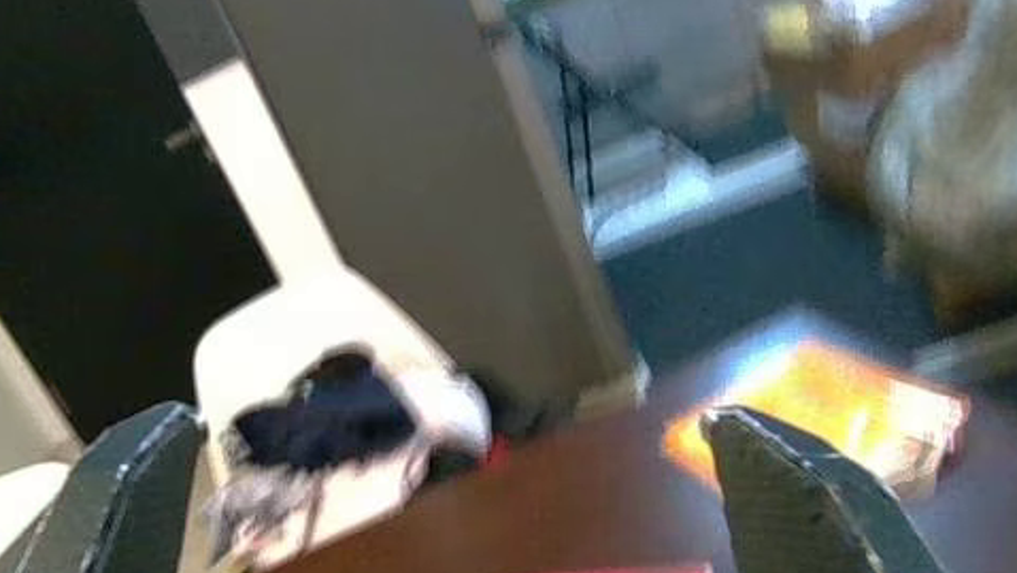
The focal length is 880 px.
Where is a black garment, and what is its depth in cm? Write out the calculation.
Location: (339, 418)
Edge pixels: (266, 466), (385, 384)
Apparent span = sqrt((385 - 266)**2 + (466 - 384)**2) = 145 px
Actual span ~ 17.6 cm
Distance = focal length * actual span / apparent span = 880 * 17.6 / 145 = 106.8 cm
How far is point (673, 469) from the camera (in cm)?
56.5
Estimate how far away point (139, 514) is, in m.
0.09
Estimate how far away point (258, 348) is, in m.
1.19
